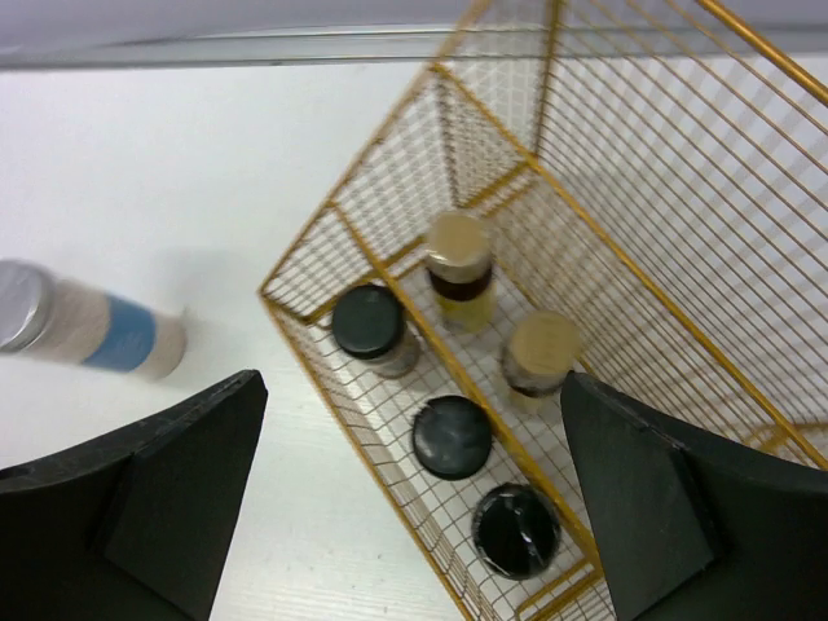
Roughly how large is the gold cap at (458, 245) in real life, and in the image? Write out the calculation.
Real span ≈ 3.2 cm
Edge pixels: (458, 212), (458, 282)
Span in pixels = 282 - 212 = 70 px
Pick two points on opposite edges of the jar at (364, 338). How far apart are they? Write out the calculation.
Real span ≈ 3.7 cm
Edge pixels: (341, 350), (405, 318)
Span in pixels = sqrt((405 - 341)^2 + (350 - 318)^2) = 72 px
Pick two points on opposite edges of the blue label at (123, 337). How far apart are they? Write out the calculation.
Real span ≈ 5.1 cm
Edge pixels: (112, 369), (136, 305)
Span in pixels = sqrt((136 - 112)^2 + (369 - 305)^2) = 68 px
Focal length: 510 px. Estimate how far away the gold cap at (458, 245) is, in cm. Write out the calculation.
Depth = focal length * real span / span in pixels = 510 * 3.2 / 70 = 23.3 cm
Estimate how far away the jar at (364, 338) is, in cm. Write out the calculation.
Depth = focal length * real span / span in pixels = 510 * 3.7 / 72 = 26.2 cm
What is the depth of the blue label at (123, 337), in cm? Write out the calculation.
Depth = focal length * real span / span in pixels = 510 * 5.1 / 68 = 38.2 cm
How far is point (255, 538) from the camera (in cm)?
39.0
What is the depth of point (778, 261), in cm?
37.6
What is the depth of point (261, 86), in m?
0.502
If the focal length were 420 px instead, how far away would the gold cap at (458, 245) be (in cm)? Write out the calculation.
Depth = focal length * real span / span in pixels = 420 * 3.2 / 70 = 19.2 cm
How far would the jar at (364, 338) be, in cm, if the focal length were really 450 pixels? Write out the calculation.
Depth = focal length * real span / span in pixels = 450 * 3.7 / 72 = 23.1 cm
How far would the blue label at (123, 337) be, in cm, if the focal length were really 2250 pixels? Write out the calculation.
Depth = focal length * real span / span in pixels = 2250 * 5.1 / 68 = 168.8 cm
